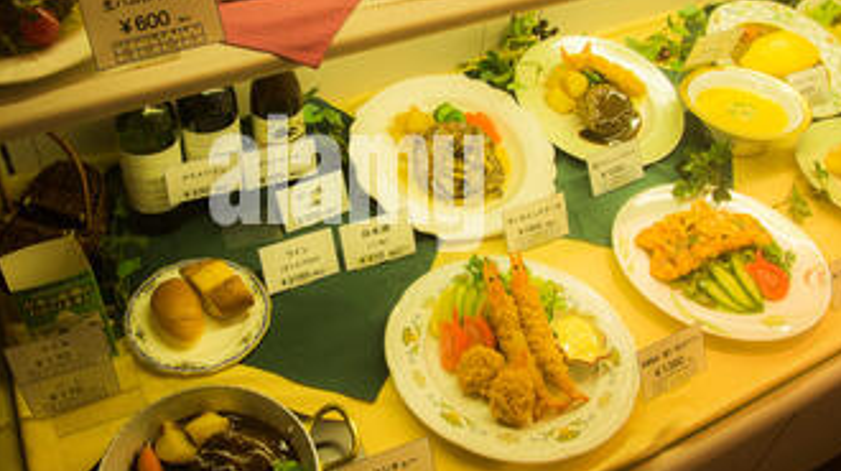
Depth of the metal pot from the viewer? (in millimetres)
approximately 849 mm
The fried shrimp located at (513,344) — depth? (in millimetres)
approximately 930 mm
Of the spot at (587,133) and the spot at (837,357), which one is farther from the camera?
the spot at (587,133)
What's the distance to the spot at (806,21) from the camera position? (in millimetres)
approximately 1320 mm
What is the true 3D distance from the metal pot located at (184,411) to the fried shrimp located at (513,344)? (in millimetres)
approximately 343 mm
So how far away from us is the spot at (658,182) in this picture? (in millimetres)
approximately 1139 mm
